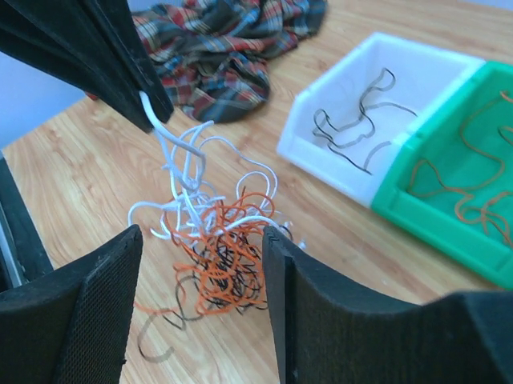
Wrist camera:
(1) Which direction, left or right, aligns the end effector with the white bin at column 430, row 70?
Solution: right
(2) Suppose you drive the end effector forward by 0.4 m. Would you still come up short of the white bin at column 430, row 70?
Solution: No
